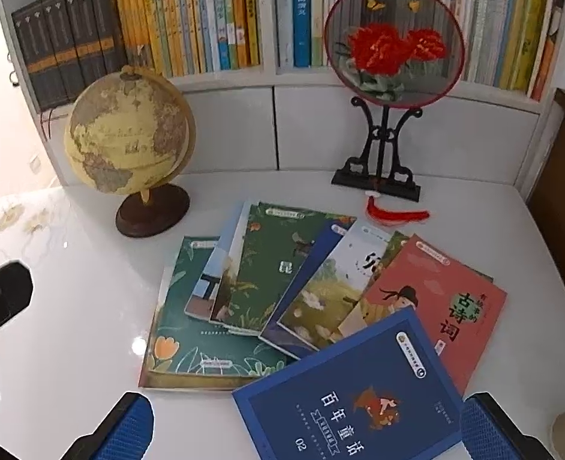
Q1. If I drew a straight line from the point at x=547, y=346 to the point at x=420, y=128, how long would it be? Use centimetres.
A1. 39.5

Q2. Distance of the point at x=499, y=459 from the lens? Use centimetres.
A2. 6.9

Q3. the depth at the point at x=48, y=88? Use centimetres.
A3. 56.1

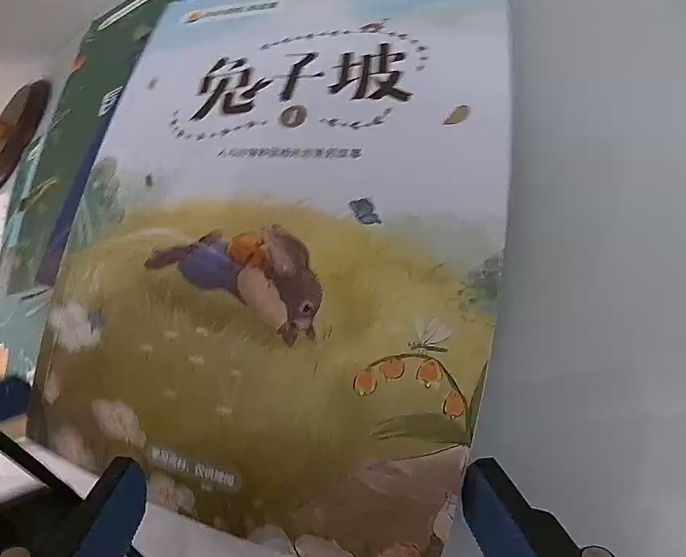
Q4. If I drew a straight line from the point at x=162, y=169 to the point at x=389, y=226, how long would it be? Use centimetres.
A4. 9.3

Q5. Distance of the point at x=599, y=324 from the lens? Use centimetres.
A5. 10.9

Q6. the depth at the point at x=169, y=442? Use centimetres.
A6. 12.9

